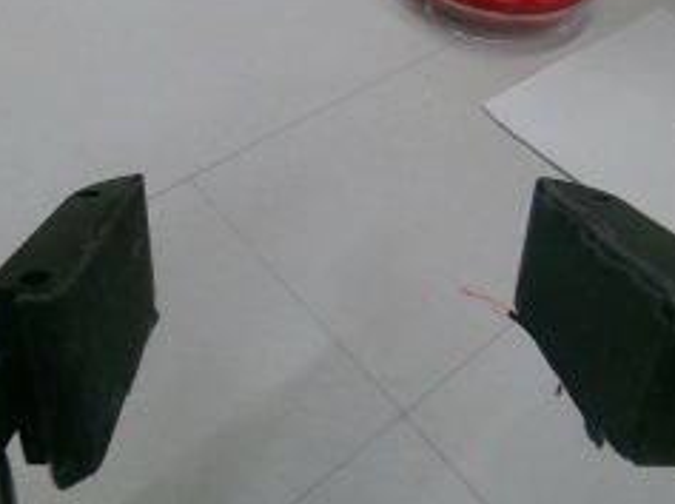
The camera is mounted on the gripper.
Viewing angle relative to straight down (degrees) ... 37
